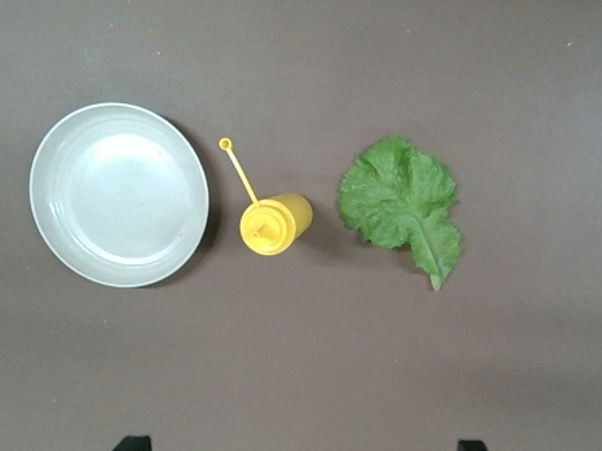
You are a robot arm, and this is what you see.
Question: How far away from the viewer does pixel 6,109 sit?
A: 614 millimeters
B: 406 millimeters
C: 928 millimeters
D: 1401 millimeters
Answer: A: 614 millimeters

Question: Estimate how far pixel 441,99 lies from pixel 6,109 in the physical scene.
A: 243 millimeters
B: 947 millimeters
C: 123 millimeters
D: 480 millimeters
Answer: D: 480 millimeters

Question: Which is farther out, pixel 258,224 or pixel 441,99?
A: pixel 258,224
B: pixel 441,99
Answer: B: pixel 441,99

